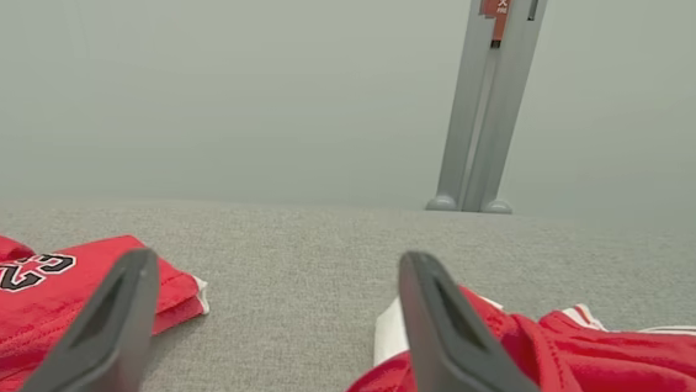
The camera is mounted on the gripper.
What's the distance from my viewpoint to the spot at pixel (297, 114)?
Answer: The z-distance from the camera to the spot at pixel (297, 114) is 75.0cm.
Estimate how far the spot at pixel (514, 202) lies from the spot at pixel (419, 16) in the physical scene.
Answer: As the crow flies, the spot at pixel (419, 16) to the spot at pixel (514, 202) is 27.3cm.
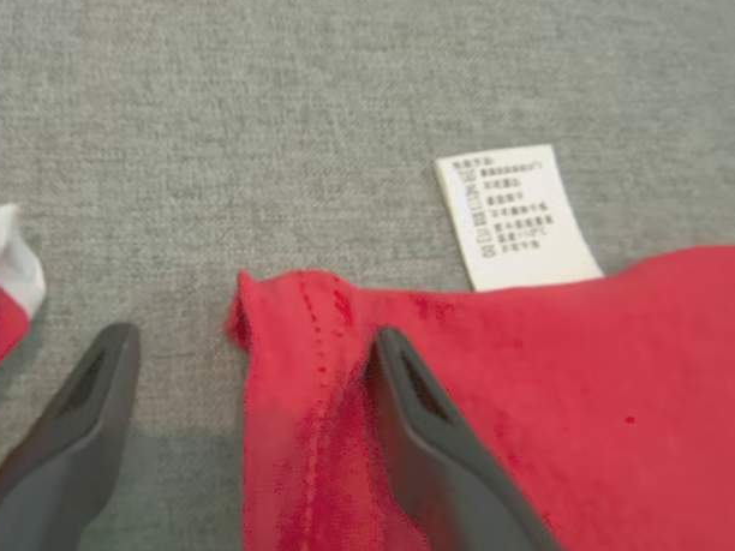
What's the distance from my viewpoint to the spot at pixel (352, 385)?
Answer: The z-distance from the camera to the spot at pixel (352, 385) is 10.2cm.
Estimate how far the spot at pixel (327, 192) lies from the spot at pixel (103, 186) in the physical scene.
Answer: As the crow flies, the spot at pixel (103, 186) to the spot at pixel (327, 192) is 4.4cm.
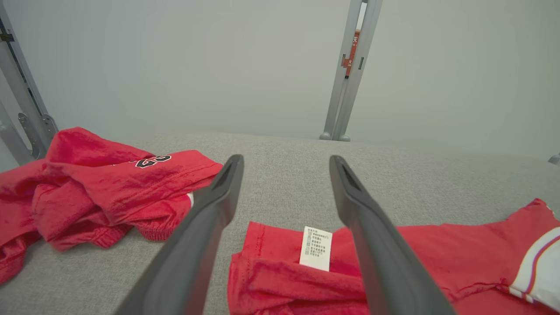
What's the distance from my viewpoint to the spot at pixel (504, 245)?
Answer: The z-distance from the camera to the spot at pixel (504, 245) is 23.2cm.
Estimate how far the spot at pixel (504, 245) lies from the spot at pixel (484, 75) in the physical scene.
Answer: As the crow flies, the spot at pixel (484, 75) to the spot at pixel (504, 245) is 66.5cm.
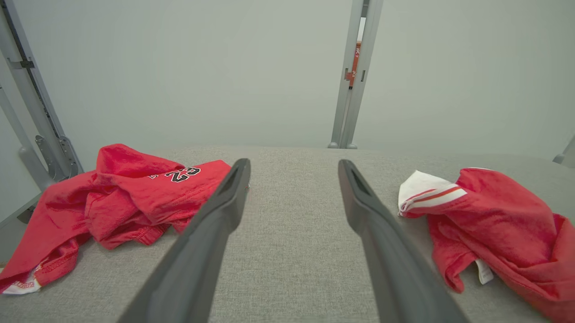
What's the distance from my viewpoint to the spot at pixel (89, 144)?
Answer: The z-distance from the camera to the spot at pixel (89, 144) is 78.5cm.
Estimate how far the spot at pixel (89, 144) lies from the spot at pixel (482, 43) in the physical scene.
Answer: As the crow flies, the spot at pixel (482, 43) to the spot at pixel (89, 144) is 137.7cm.
